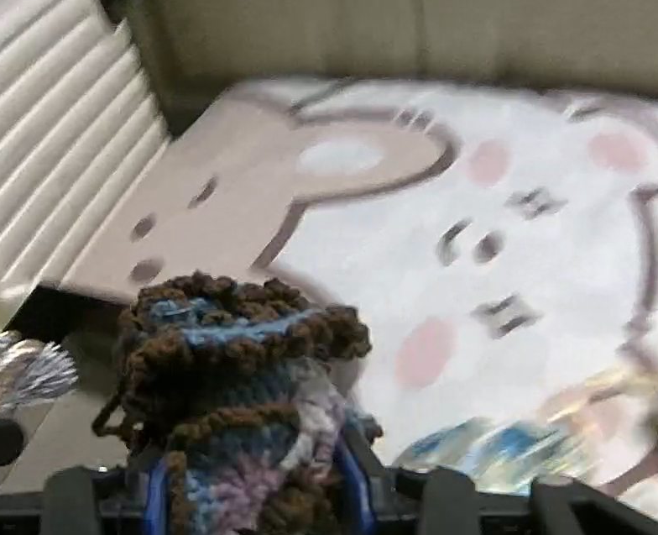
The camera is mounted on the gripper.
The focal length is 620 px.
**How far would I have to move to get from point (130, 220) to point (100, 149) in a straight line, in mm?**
63 mm

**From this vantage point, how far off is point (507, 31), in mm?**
494 mm

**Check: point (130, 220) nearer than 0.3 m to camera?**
no

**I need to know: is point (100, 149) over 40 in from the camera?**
no

